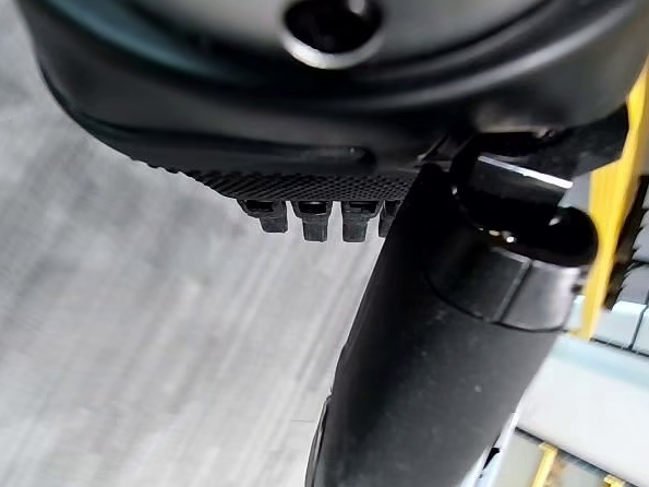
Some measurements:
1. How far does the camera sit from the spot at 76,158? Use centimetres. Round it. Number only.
54
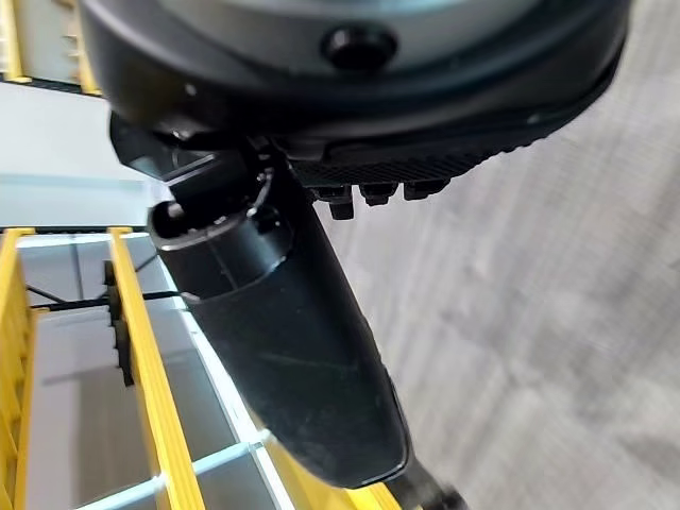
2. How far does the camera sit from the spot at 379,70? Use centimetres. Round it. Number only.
5
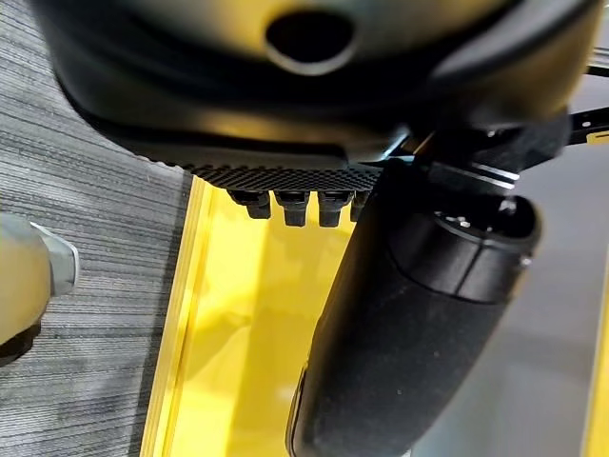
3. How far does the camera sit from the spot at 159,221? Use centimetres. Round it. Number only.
53
